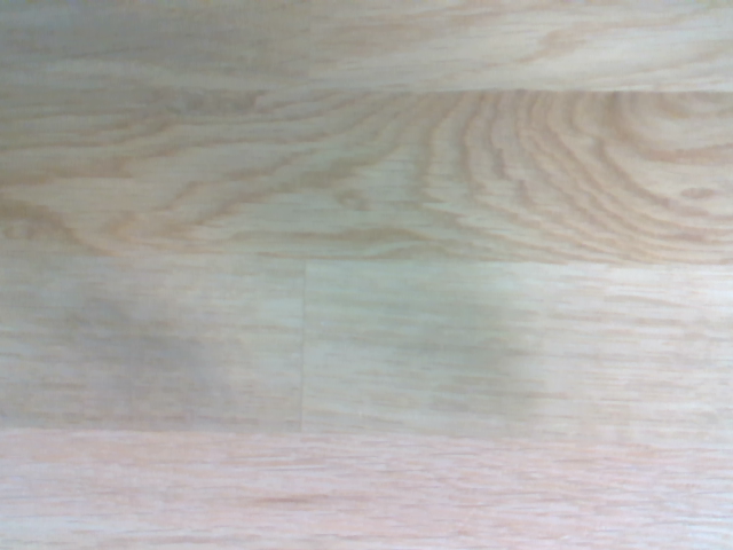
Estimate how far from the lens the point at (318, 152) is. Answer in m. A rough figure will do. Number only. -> 0.16
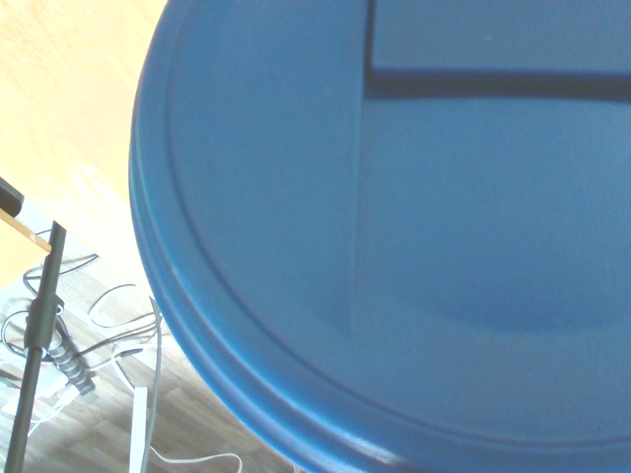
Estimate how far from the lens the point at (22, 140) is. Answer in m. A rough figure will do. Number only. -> 0.35
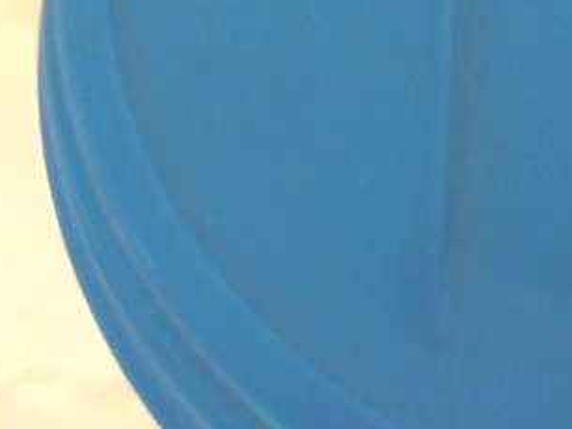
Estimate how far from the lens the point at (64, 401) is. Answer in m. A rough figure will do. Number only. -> 0.32
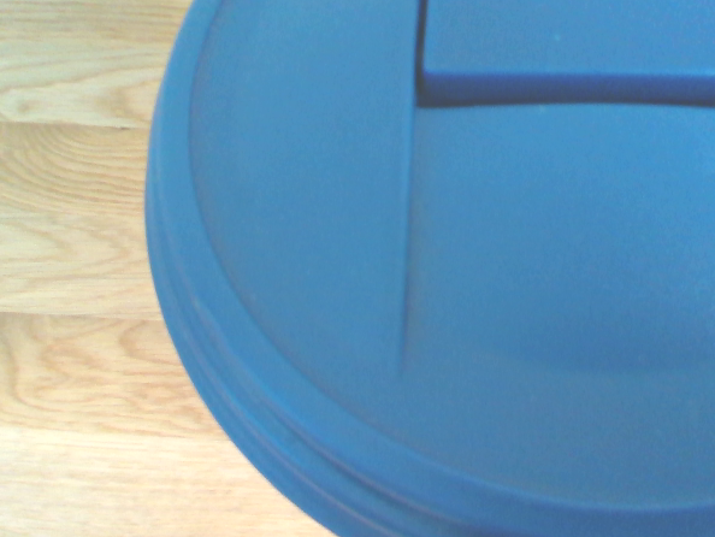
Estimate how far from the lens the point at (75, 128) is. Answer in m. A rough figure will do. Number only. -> 0.40
